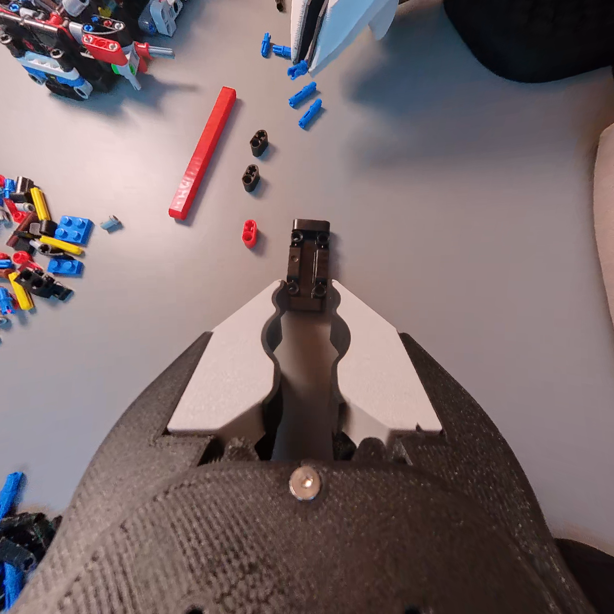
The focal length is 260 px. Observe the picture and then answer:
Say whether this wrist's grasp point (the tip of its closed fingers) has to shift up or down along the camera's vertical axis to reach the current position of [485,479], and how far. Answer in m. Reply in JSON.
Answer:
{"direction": "down", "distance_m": 0.051}

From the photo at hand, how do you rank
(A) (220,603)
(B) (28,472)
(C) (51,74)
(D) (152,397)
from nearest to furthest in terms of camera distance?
(A) (220,603), (D) (152,397), (B) (28,472), (C) (51,74)

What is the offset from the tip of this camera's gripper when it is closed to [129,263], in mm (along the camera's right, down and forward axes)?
(-108, -12, 3)

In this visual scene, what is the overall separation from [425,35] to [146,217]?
255 millimetres

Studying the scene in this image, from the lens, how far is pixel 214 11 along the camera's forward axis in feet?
0.658

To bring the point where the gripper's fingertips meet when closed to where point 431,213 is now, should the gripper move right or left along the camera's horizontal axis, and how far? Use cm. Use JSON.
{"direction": "right", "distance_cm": 8.3}

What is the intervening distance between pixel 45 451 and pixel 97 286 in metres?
0.089

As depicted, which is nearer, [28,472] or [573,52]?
[28,472]

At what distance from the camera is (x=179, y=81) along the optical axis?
18.6 centimetres

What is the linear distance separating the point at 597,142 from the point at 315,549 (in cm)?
30.2

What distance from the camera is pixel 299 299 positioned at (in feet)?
0.482

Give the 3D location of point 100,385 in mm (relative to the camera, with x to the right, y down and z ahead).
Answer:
(-113, 43, 140)

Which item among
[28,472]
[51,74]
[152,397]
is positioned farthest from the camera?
[51,74]

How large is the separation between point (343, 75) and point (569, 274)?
0.209 metres

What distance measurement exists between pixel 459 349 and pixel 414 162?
13.0cm

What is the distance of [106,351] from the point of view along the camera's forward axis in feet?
0.474

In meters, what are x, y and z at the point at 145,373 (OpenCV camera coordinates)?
(-0.089, 0.037, 0.143)

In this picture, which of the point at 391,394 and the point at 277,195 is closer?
the point at 391,394

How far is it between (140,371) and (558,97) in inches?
13.70

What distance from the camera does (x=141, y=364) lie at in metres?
0.144

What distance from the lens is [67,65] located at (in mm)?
156

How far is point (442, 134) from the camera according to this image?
0.185 meters

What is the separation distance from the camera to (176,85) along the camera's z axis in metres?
0.185

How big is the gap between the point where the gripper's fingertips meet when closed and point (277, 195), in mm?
64

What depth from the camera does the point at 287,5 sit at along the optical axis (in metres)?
0.205

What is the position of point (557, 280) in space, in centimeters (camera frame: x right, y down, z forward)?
(16.0, -1.7, 16.4)

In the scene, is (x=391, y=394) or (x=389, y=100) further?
(x=389, y=100)
